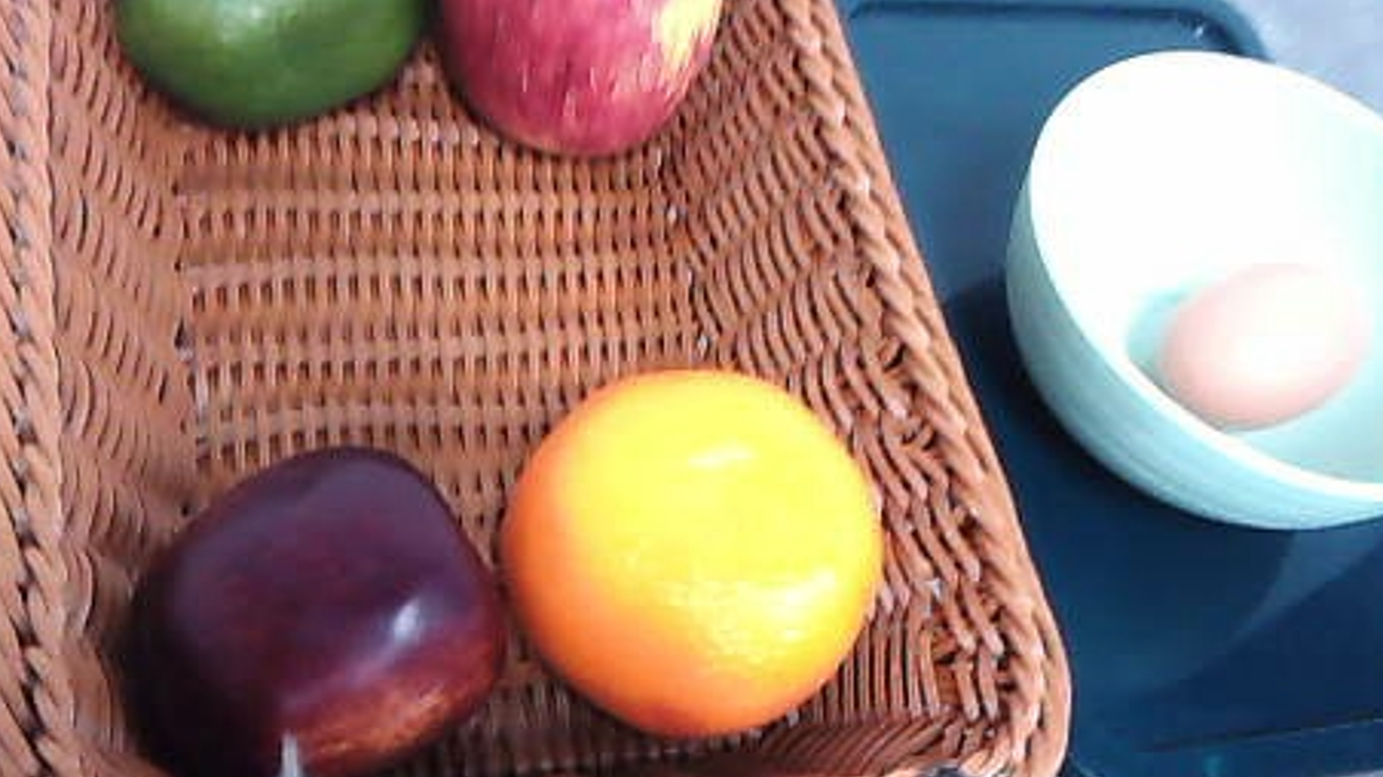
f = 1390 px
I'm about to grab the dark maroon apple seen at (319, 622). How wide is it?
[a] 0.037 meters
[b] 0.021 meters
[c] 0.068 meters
[c]
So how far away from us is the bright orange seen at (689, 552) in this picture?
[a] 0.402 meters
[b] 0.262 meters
[b]
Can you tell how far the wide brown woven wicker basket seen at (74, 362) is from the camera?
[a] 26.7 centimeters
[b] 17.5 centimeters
[a]
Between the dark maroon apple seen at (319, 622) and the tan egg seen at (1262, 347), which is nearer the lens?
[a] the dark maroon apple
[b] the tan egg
[a]
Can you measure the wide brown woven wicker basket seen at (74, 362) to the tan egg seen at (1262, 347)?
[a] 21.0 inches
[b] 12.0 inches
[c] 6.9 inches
[b]
